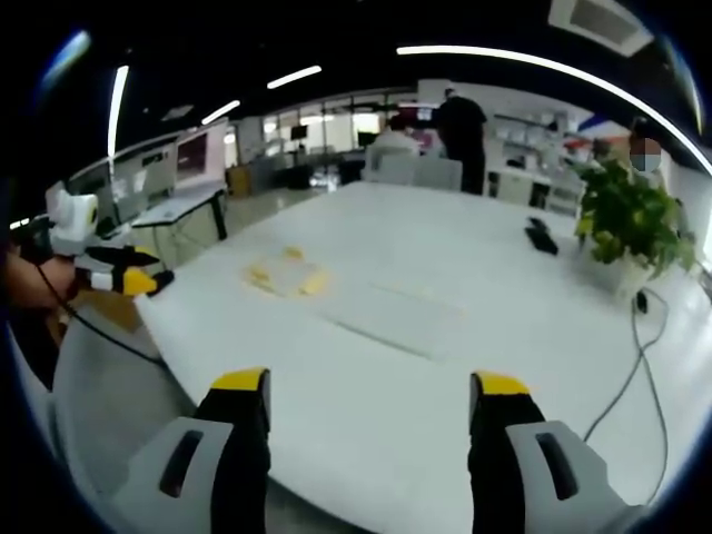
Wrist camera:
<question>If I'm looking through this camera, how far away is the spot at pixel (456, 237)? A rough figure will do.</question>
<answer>Depth: 58 centimetres.</answer>
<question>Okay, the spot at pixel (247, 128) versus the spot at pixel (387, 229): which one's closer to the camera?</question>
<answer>The closer one is the spot at pixel (387, 229).</answer>
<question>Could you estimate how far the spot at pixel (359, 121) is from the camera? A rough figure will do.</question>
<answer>Somewhere near 474 centimetres.</answer>
